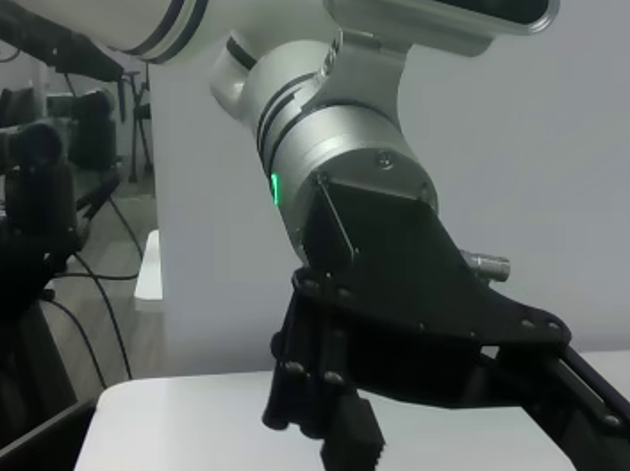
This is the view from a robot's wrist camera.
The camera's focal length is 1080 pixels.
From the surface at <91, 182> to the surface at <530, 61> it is 1405mm.
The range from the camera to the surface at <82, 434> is 768mm.
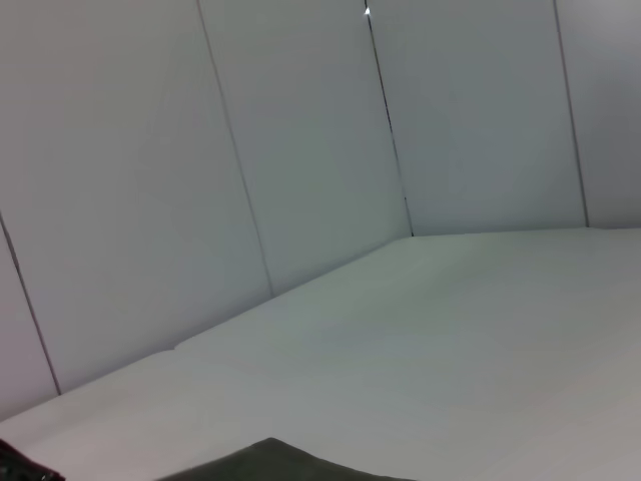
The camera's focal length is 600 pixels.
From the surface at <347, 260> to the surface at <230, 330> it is 343mm.
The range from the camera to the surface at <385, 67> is 1238mm.
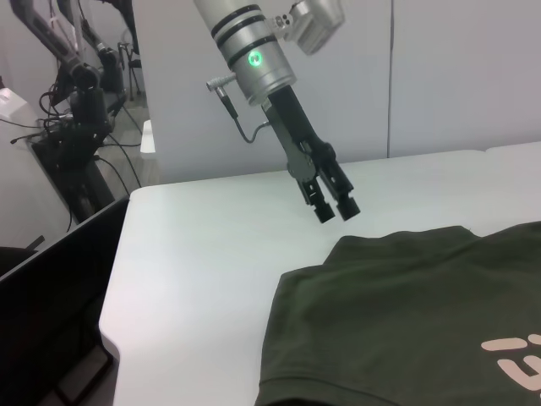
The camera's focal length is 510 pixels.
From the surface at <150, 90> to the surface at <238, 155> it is 177mm.
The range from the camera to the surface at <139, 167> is 2786mm.
